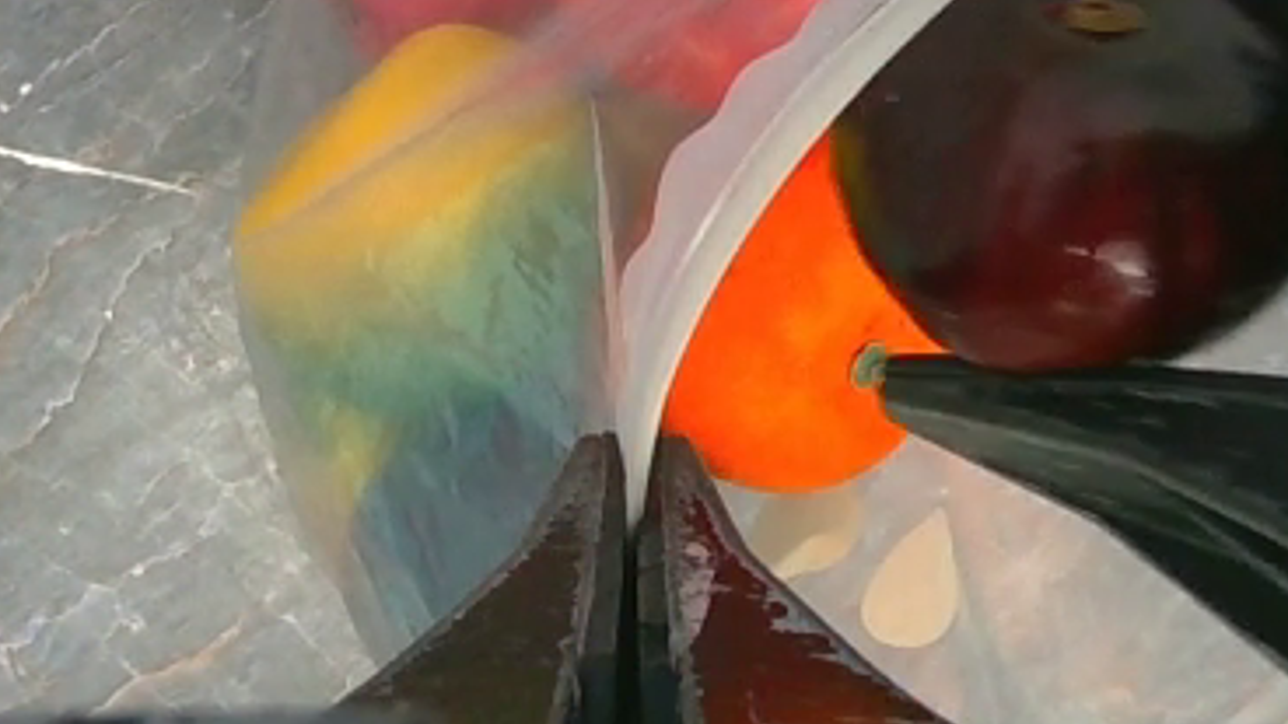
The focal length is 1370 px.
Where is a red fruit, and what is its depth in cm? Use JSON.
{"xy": [1090, 169], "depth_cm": 12.1}
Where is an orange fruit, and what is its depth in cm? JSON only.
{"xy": [778, 403], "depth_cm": 25.9}
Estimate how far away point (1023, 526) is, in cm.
39.7
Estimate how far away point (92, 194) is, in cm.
34.5
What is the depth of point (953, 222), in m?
0.127
